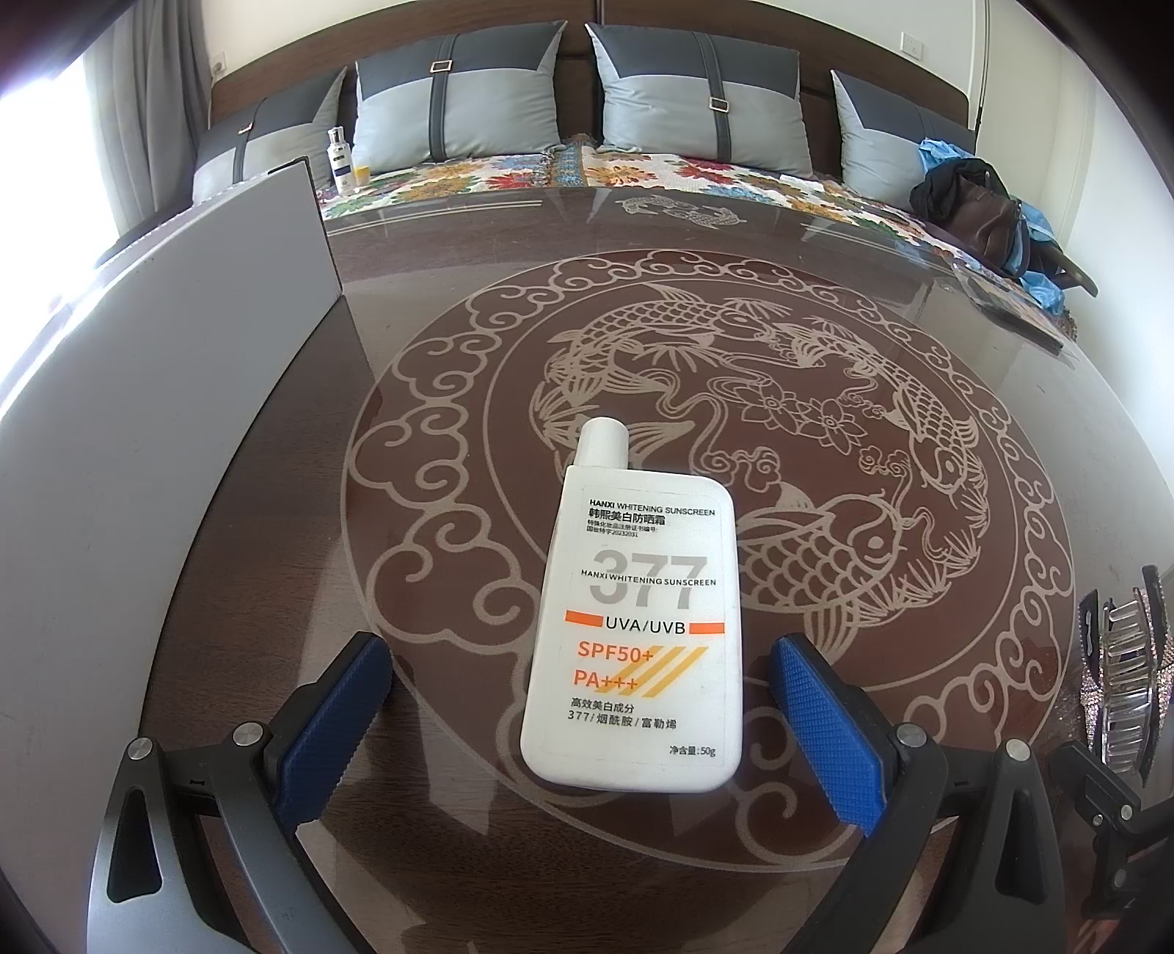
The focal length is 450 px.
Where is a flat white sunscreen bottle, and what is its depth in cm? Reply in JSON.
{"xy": [637, 624], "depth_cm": 10.2}
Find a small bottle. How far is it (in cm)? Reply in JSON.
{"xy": [339, 158], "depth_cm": 64.4}
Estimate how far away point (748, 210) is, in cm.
34.8
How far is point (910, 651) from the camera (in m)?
0.108
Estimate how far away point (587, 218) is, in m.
0.308
